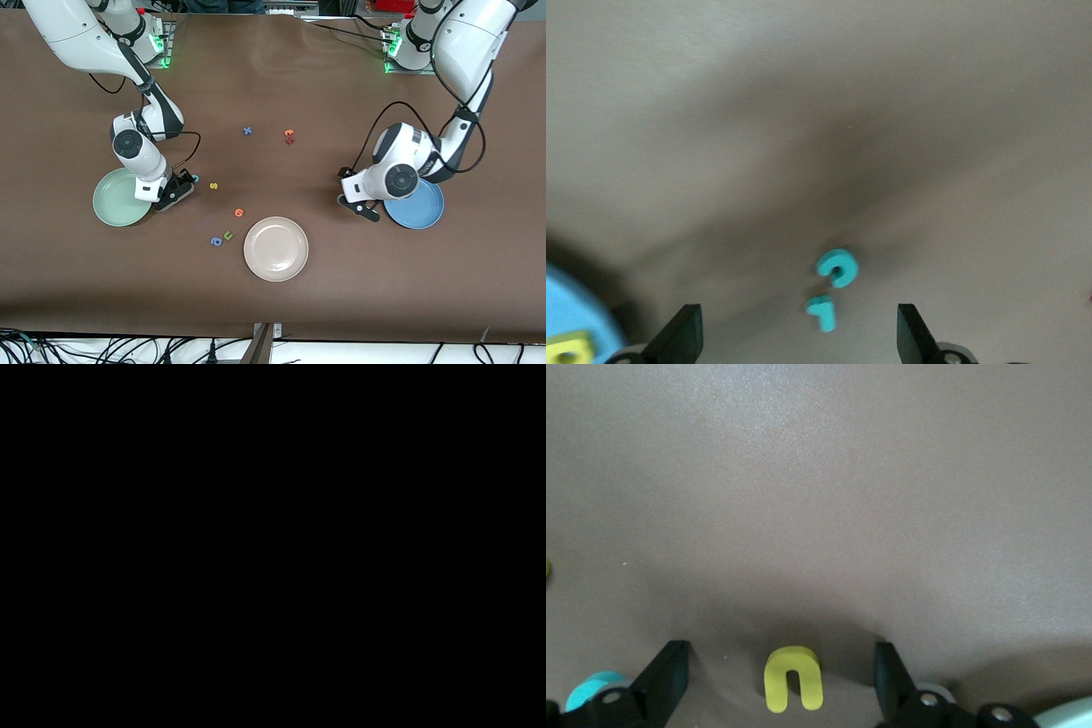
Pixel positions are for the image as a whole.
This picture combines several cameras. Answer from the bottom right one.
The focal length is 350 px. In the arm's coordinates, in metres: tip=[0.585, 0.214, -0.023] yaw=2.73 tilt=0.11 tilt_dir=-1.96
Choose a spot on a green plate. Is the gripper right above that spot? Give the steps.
Green plate: pixel (1066, 723)
Going straight down, the gripper lands at: (783, 653)
Offset right in the picture ≈ 0.100 m
Offset up in the picture ≈ -0.010 m
Picture right, in the arm's axes = (cos(yaw), sin(yaw)) = (cos(2.73), sin(2.73)) = (-0.916, 0.400)
Picture up, in the arm's axes = (-sin(yaw), cos(yaw)) = (-0.400, -0.916)
Move = offset right × picture right + offset up × picture up = 0.100 × (-0.916, 0.400) + (-0.010) × (-0.400, -0.916) = (-0.088, 0.049) m
Target = tip + move = (0.585, 0.214) + (-0.088, 0.049) = (0.497, 0.263) m
Length of the move = √((-0.088)² + 0.049²) = 0.101 m
Lined up (within 0.02 m)? 0.101 ≥ 0.02, so no
